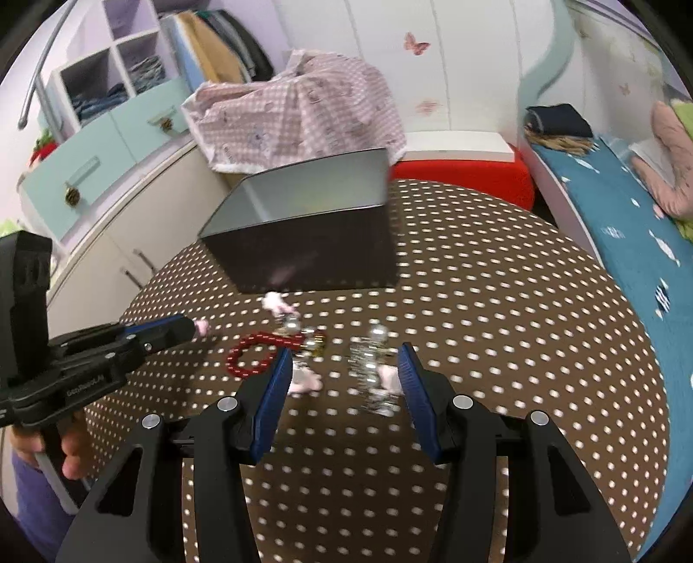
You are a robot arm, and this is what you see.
Is the spot at (189, 441) at less than 40 mm from the camera?
A. No
B. Yes
Answer:
A
So how far away from us is the spot at (470, 379) in this picture?
A. 93 mm
B. 133 mm
C. 65 mm
D. 45 mm
Answer:
B
Tell me how far into the scene the spot at (465, 382) sits, measured from the camera.
A. 132 mm
B. 188 mm
Answer:
A
How far into the scene is the spot at (254, 151), counting from the camera?
A. 742 mm
B. 1288 mm
C. 427 mm
Answer:
A
Find how much deeper the spot at (184, 298) is than the spot at (374, 276) in this image.
A. 30 mm
B. 67 mm
Answer:
B
